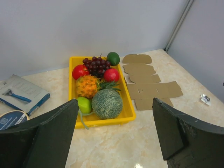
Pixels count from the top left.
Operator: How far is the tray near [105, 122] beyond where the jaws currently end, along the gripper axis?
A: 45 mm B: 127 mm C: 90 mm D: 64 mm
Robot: B
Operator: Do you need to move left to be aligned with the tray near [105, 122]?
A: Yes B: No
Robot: A
